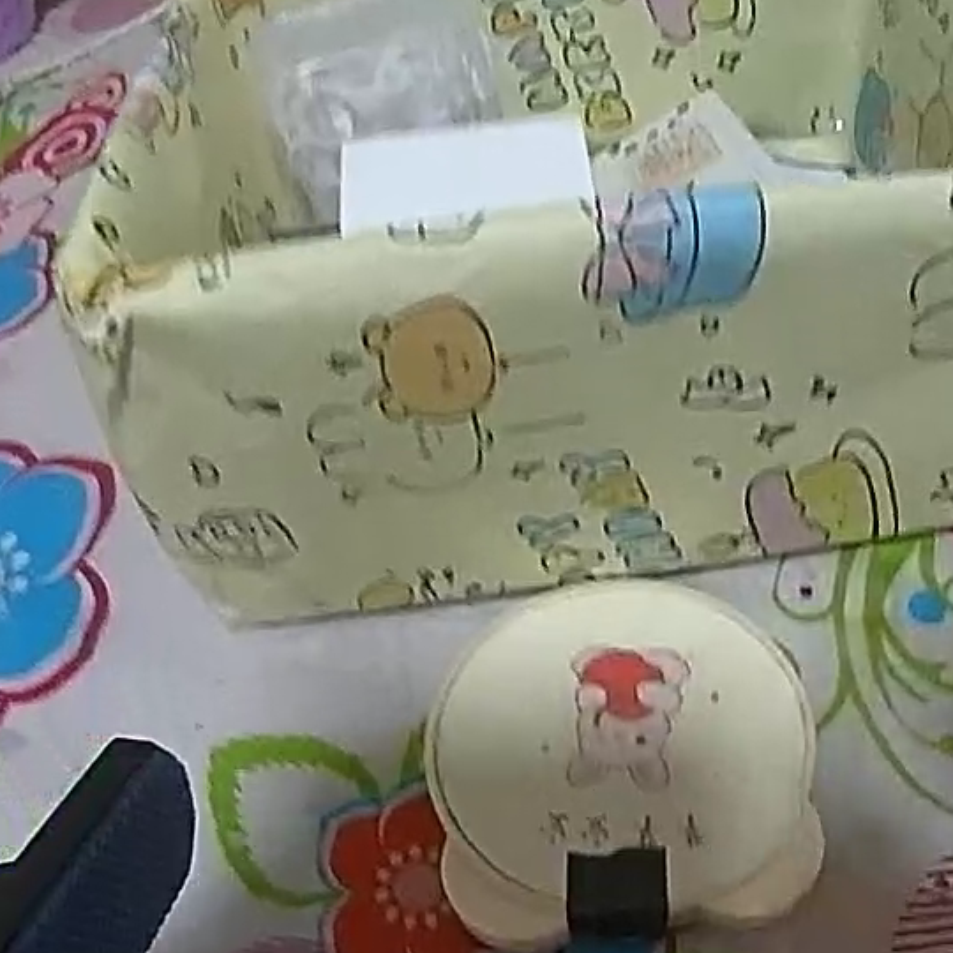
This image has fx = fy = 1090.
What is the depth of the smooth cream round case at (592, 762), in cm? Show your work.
Actual span ≈ 7.3 cm
Edges: (428, 781), (813, 737)
Apparent span = sqrt((813 - 428)^2 + (781 - 737)^2) = 388 px
Depth = focal length * actual span / apparent span = 1090 * 7.3 / 388 = 20.5 cm
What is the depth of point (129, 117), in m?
0.191
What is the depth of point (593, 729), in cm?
20.1
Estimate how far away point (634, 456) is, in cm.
19.4
